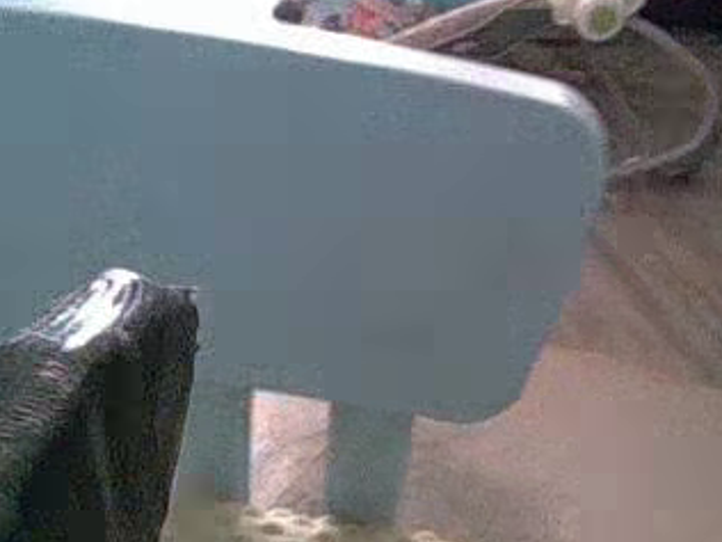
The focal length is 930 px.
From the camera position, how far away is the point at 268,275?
1.544 feet

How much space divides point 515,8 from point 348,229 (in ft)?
2.784

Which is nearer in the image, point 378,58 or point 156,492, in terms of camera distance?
point 156,492

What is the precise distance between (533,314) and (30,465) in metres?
0.404

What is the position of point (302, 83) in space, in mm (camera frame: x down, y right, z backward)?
(-84, -25, -417)

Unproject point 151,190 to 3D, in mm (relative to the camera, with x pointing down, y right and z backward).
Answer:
(-39, -100, -456)

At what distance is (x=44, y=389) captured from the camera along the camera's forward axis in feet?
0.242

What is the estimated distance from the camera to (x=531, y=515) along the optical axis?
3.228 feet

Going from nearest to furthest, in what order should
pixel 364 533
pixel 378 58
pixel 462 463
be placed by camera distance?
pixel 378 58
pixel 364 533
pixel 462 463

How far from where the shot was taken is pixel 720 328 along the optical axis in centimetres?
118.4

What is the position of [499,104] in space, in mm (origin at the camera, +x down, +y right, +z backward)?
(-74, 61, -407)

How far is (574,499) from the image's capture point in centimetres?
100.0

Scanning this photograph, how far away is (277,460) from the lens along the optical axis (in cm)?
100.4

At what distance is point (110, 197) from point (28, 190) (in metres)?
0.042

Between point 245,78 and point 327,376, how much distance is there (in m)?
0.166

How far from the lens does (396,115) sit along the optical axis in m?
0.416

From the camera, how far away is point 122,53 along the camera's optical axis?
1.390ft

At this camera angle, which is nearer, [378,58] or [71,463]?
[71,463]

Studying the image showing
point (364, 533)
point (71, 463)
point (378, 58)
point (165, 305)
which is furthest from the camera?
point (364, 533)

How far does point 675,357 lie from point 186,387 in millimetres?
1127

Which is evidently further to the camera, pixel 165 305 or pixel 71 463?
pixel 165 305

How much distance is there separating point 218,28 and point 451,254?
150mm

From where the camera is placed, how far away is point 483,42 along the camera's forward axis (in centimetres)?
124.2
